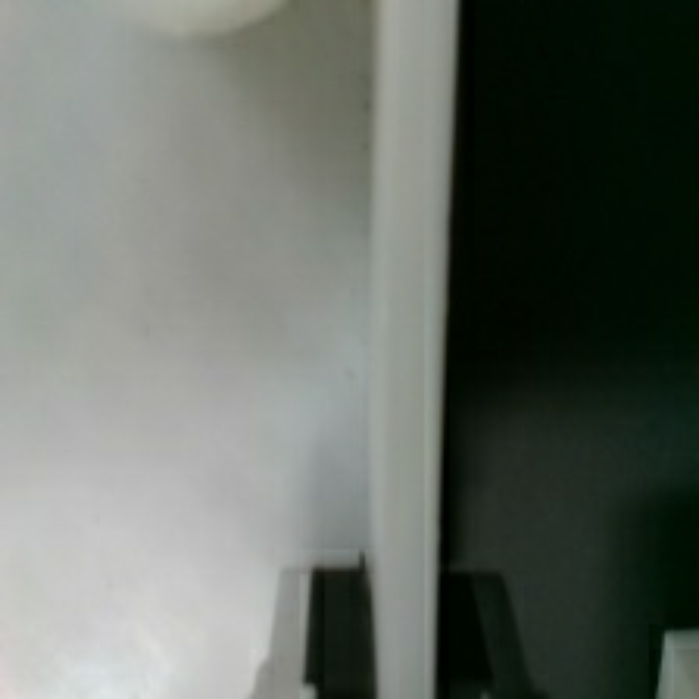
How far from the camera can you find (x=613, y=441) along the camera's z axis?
4.18 inches
